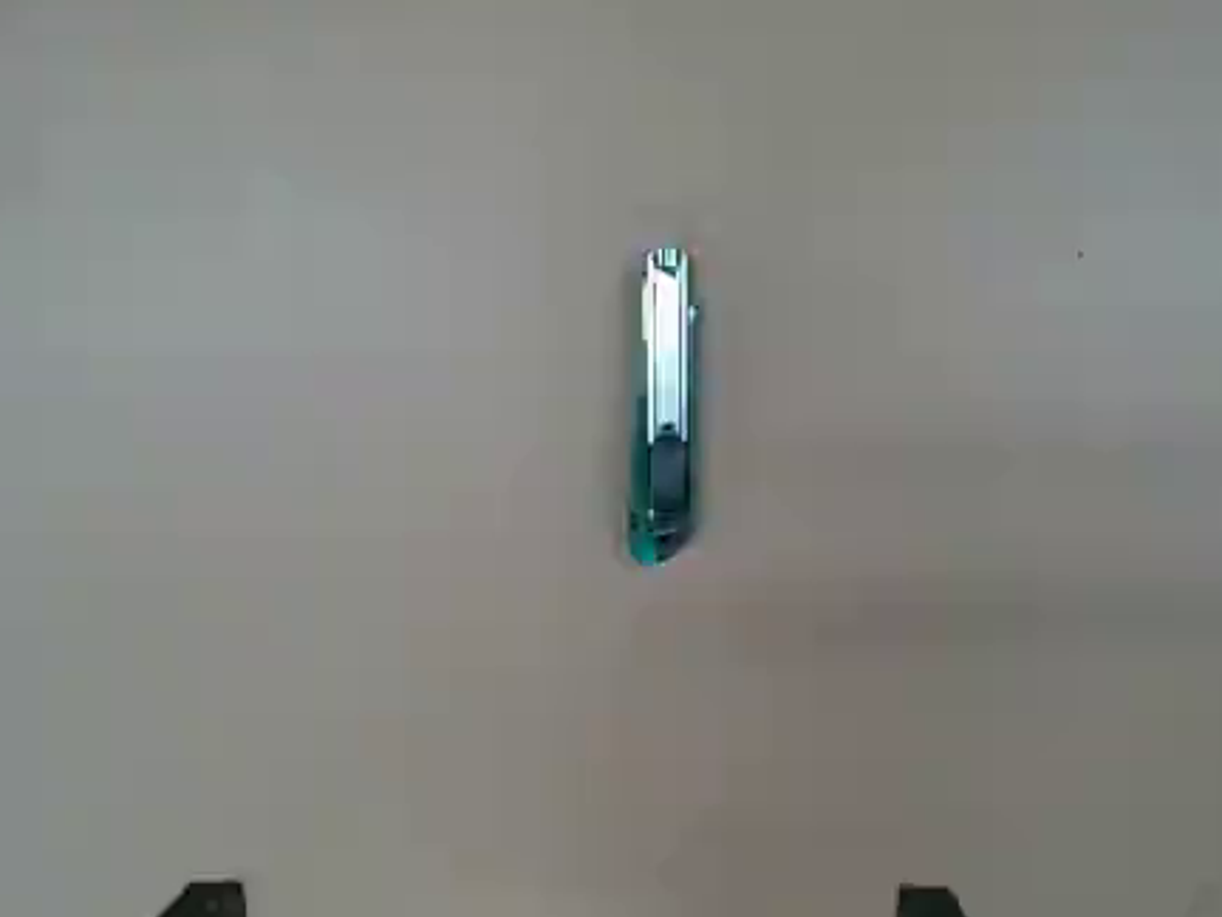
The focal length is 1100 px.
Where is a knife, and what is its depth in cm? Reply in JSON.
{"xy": [666, 408], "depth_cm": 59.7}
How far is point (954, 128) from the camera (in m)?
0.59
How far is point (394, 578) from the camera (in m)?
0.62
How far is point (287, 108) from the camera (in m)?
0.58
